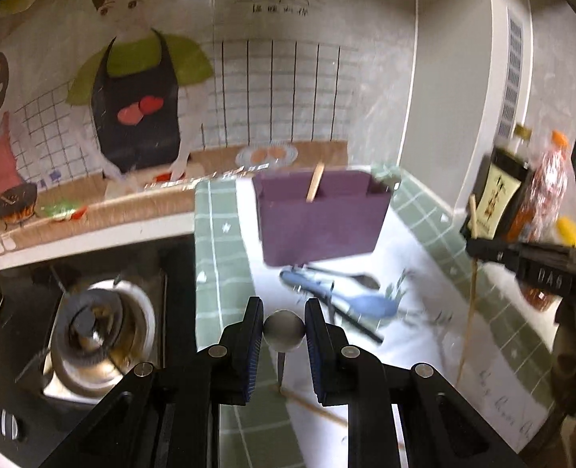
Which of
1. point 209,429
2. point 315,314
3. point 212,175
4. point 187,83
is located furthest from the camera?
point 212,175

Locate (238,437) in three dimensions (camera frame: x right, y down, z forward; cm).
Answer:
(-4.5, 18.9, 16.7)

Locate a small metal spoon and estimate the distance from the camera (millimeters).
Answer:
[283,328], 108 millimeters

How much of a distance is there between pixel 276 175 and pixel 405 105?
0.36 meters

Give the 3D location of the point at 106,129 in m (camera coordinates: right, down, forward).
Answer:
(-0.316, -0.186, 0.314)

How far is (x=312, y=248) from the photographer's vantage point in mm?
343

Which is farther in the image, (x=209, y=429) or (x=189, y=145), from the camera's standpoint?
(x=189, y=145)

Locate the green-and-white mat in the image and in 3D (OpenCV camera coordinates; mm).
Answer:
(216,272), at (-100, 54, 332)

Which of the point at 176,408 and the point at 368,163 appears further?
the point at 368,163

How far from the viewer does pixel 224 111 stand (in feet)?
1.22

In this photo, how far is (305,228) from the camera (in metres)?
0.32

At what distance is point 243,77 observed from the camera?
34.4 centimetres

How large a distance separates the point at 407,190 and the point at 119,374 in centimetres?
57.3

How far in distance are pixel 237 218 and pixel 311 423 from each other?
33.8 cm

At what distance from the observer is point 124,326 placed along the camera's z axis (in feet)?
0.73

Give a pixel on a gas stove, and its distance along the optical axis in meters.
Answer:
(93, 328), 0.205 meters

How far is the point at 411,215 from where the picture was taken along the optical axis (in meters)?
0.44

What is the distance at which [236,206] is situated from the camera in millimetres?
432

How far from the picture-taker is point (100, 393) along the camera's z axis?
0.17 m

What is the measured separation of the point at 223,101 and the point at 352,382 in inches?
16.54

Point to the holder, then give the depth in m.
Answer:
(320,223), 0.319 m

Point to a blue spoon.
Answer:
(358,302)
